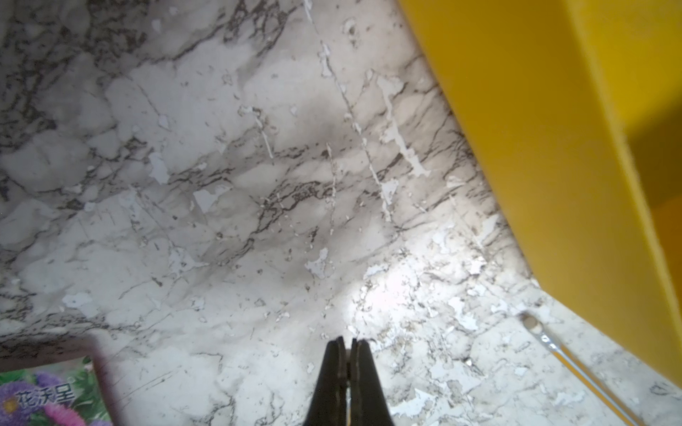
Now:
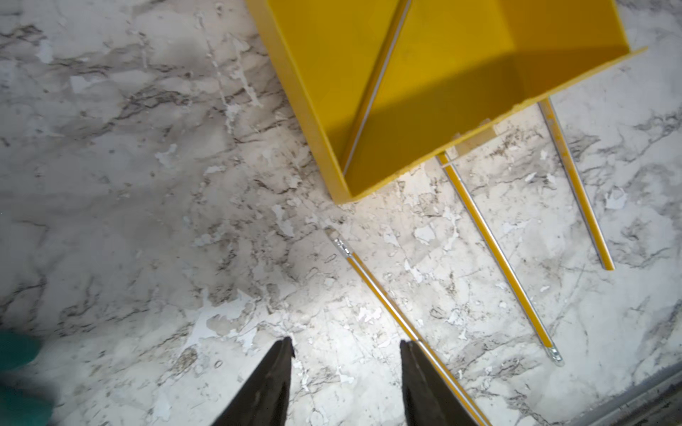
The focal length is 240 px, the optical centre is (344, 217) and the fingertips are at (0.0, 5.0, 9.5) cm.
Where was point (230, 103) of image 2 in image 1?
[385, 180]
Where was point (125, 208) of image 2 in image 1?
[288, 328]
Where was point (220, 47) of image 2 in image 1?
[362, 98]
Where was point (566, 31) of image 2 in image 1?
out of view
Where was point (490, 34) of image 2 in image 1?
out of view
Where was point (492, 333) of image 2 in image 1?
out of view
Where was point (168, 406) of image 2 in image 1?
out of view
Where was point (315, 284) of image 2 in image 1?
[503, 375]
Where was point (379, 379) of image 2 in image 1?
out of view
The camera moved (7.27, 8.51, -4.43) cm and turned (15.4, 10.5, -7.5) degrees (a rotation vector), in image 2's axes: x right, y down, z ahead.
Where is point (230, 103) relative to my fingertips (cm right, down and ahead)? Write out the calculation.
In image 1: (385, 180)
Lens distortion: small
Corrected for the turn = (385, 180) rotated by (-15.4, -10.5, 7.5) degrees = (341, 248)
Parallax in y = 248 − 103 = 145 px
Pixels from centre = 248 − 217 = 31 px
Depth = (focal length × move down − pixels from centre × move ahead) / parallax = (240 × 8.51 − 31 × (-4.43)) / 145 = (2042.4 − (-137.33)) / 145 = 2179.73 / 145 = 15.0 cm
Right of the camera ≈ -7.1 cm
Down from the camera ≈ -6.7 cm
From the fingertips = (right, down, depth) − fingertips = (-7.1, -6.7, 15.0) − (0.0, 5.0, 9.5) = (-7.1, -11.7, 5.5) cm
Would the fingertips close on that exact spot? no
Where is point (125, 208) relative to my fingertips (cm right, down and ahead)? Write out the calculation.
In image 1: (288, 328)
Lens distortion: small
Corrected for the turn = (288, 328) rotated by (-15.4, -10.5, 7.5) degrees = (199, 419)
Parallax in y = 419 − 208 = 211 px
Pixels from centre = 419 − 217 = 202 px
Depth = (focal length × move down − pixels from centre × move ahead) / parallax = (240 × 8.51 − 202 × (-4.43)) / 211 = (2042.4 − (-894.86)) / 211 = 2937.26 / 211 = 13.9 cm
Right of the camera = (x − centre x) × depth / focal length = (125 − 344) × 13.9 / 240 = -12.7 cm
Down from the camera = (y − centre y) × depth / focal length = (208 − 217) × 13.9 / 240 = -0.5 cm
From the fingertips = (right, down, depth) − fingertips = (-12.7, -0.5, 13.9) − (0.0, 5.0, 9.5) = (-12.7, -5.5, 4.4) cm
Would the fingertips close on that exact spot? no
